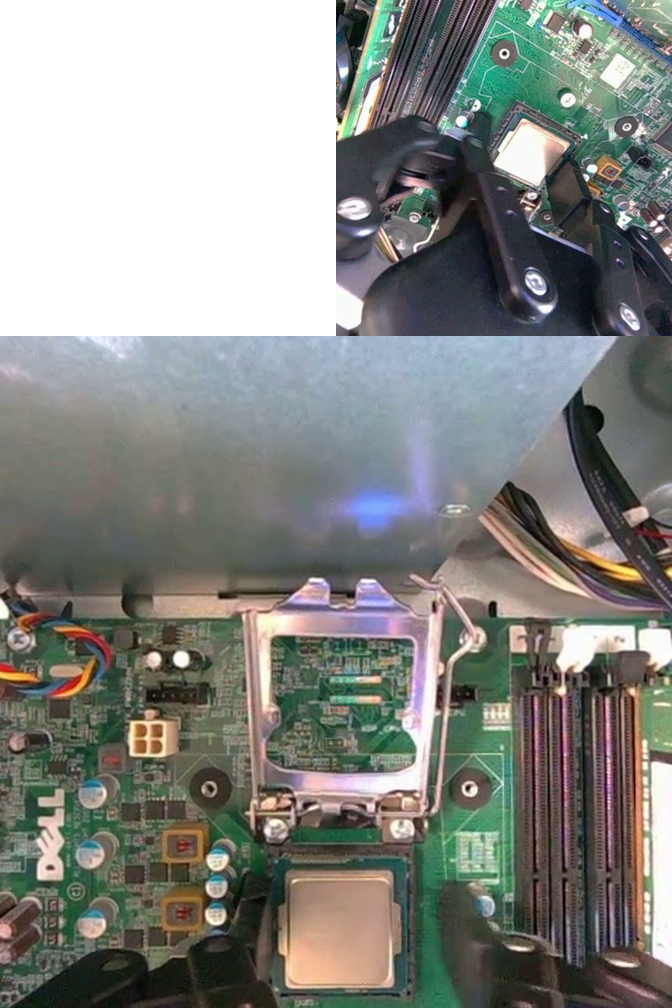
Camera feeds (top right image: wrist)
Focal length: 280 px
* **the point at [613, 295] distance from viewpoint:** 74 millimeters.
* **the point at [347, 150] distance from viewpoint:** 76 millimeters.
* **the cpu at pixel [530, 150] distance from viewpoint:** 150 millimeters.
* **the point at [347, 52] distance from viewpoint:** 98 millimeters.
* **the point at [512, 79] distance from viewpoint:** 136 millimeters.
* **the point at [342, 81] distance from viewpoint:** 100 millimeters.
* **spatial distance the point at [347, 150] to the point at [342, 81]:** 40 millimeters.
